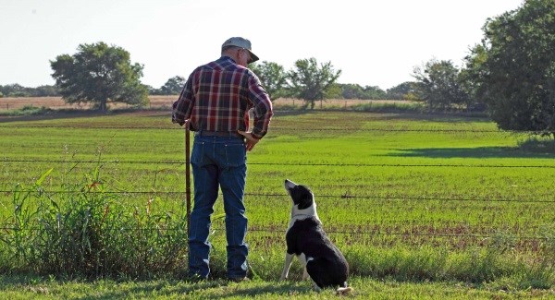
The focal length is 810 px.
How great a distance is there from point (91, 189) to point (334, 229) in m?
5.42

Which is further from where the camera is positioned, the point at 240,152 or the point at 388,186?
the point at 388,186

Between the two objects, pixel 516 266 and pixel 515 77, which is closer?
pixel 516 266

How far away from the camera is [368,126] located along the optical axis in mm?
73000

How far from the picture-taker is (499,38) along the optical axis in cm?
5156

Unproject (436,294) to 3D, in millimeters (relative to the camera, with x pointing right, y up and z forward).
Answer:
(1500, -1364, 7668)

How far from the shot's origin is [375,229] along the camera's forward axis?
1426cm

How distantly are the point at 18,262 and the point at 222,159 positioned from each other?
2505mm

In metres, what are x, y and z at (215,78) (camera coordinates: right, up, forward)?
(-0.61, 0.69, 7.90)

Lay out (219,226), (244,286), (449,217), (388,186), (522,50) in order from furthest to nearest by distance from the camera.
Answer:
1. (522,50)
2. (388,186)
3. (449,217)
4. (219,226)
5. (244,286)

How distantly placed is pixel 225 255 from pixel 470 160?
29461mm

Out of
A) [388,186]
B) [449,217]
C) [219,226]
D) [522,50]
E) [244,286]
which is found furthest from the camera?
[522,50]

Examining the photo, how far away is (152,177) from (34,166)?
687 centimetres

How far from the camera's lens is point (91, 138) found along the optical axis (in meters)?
50.7

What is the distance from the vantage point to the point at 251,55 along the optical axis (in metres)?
8.18

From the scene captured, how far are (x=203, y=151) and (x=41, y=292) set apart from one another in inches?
80.1

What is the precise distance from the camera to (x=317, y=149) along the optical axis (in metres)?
43.6

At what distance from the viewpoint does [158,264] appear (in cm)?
848

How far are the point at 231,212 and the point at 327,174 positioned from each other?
65.0ft

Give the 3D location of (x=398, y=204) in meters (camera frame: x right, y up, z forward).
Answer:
(2.77, -1.25, 18.61)

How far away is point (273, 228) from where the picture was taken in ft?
44.8

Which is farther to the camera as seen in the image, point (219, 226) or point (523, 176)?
point (523, 176)

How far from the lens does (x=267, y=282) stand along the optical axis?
827 cm
